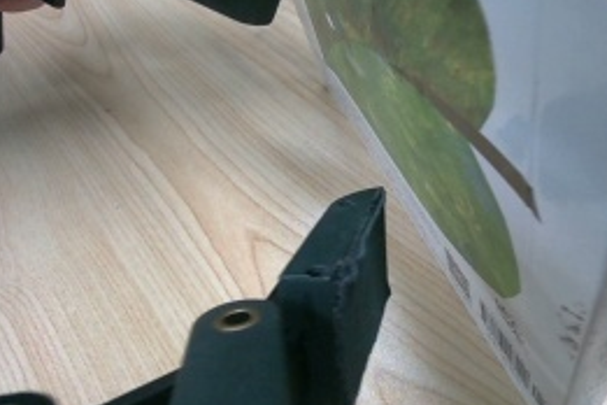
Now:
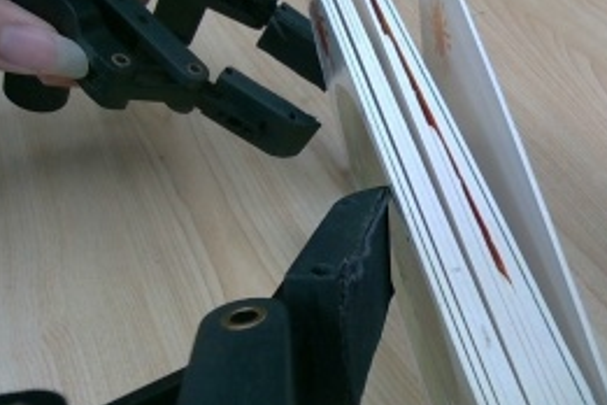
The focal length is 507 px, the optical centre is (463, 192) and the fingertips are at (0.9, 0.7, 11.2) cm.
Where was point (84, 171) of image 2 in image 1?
[21, 136]
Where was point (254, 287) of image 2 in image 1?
[232, 210]
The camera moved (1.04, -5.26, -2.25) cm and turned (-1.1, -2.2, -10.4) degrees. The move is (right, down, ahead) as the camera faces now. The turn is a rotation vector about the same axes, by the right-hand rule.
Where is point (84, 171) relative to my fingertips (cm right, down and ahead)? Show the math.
Match in image 1: (21, 136)
Lens distortion: small
Corrected for the turn = (21, 136) rotated by (1.1, 2.2, 10.4) degrees = (70, 53)
Shift in y = 53 - 171 = -118 px
Pixels from centre = 53 - 192 = -139 px
Depth = (focal length × move down - pixels from centre × move ahead) / shift = (507 × (-5.26) - (-139) × (-2.25)) / (-118) = (-2666.82 - 312.75) / (-118) = -2979.57 / (-118) = 25.3 cm
Right of the camera ≈ -19.1 cm
Down from the camera ≈ -1.1 cm
Offset = (right, down, depth) - fingertips = (-19.1, -1.1, 25.3) - (0.9, 0.7, 11.2) = (-20.0, -1.8, 14.1) cm
Between the fingers? no
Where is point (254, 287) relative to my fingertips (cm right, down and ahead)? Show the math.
Match in image 1: (232, 210)
Lens distortion: small
Corrected for the turn = (232, 210) rotated by (1.1, 2.2, 10.4) degrees = (256, 161)
Shift in y = 161 - 287 = -126 px
Pixels from centre = 161 - 192 = -31 px
Depth = (focal length × move down - pixels from centre × move ahead) / shift = (507 × (-5.26) - (-31) × (-2.25)) / (-126) = (-2666.82 - 69.75) / (-126) = -2736.57 / (-126) = 21.7 cm
Right of the camera = (x - centre x) × depth / focal length = (254 - 463) × 21.7 / 507 = -8.9 cm
Down from the camera = (y - centre y) × depth / focal length = (287 - 192) × 21.7 / 507 = 4.1 cm
Offset = (right, down, depth) - fingertips = (-8.9, 4.1, 21.7) - (0.9, 0.7, 11.2) = (-9.8, 3.4, 10.5) cm
Between the fingers? no
